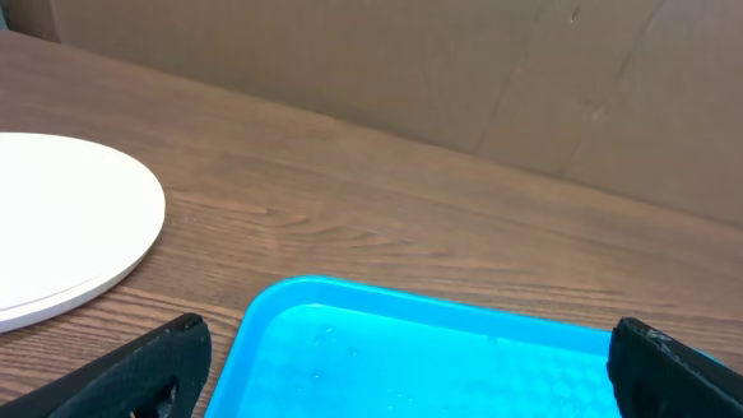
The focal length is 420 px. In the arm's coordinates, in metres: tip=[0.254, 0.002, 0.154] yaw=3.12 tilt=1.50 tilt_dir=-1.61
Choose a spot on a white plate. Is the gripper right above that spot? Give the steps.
White plate: pixel (80, 194)
Going straight down, the gripper lands: below the picture
Offset right in the picture ≈ -0.219 m
Offset up in the picture ≈ 0.206 m
Picture right, in the arm's axes = (cos(yaw), sin(yaw)) = (cos(3.12), sin(3.12)) = (-1.000, 0.022)
Picture up, in the arm's axes = (-sin(yaw), cos(yaw)) = (-0.022, -1.000)
Move = offset right * picture right + offset up * picture up = -0.219 * (-1.000, 0.022) + 0.206 * (-0.022, -1.000) = (0.214, -0.211) m
Target = tip + move = (0.254, 0.002) + (0.214, -0.211) = (0.468, -0.209) m
Distance to move = sqrt(0.214^2 + (-0.211)^2) = 0.301 m
Lined up (within 0.02 m)? 0.301 >= 0.02, so no
